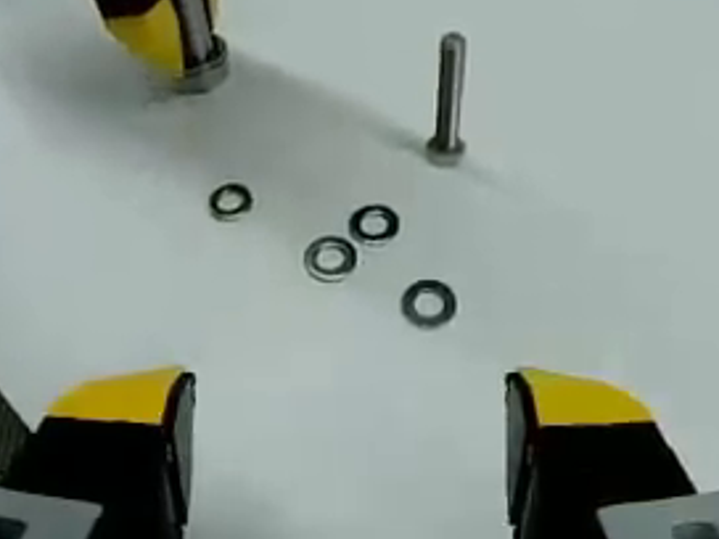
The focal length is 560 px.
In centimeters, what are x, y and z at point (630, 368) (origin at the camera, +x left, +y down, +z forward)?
(-9.3, 3.9, 17.8)

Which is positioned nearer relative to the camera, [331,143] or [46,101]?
[331,143]

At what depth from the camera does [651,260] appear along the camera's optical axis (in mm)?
201

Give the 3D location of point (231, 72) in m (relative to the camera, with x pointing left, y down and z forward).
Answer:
(0.069, -0.105, 0.281)

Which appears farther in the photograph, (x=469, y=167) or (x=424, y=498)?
(x=469, y=167)

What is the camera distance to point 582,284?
0.199m

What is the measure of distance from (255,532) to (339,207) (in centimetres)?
13.0

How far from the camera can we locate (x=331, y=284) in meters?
0.206

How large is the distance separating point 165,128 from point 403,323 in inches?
6.12

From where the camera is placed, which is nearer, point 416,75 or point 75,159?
point 75,159

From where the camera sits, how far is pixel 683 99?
0.830 feet

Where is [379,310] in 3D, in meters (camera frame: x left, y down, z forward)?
(-0.007, 0.015, 0.198)

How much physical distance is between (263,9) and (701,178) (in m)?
0.274

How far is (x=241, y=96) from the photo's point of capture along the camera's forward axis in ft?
0.884

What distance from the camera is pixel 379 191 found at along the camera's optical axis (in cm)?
23.0

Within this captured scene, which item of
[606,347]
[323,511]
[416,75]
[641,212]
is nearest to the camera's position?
[323,511]

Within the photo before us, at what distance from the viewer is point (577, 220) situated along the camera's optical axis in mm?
215

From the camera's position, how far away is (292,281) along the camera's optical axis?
0.207 m

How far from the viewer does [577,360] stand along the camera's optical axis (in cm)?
18.2

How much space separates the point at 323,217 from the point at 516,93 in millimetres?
120

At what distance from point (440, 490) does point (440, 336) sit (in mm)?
54

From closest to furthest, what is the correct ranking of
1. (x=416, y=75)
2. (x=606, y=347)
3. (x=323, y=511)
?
1. (x=323, y=511)
2. (x=606, y=347)
3. (x=416, y=75)

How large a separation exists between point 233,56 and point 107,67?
0.082m
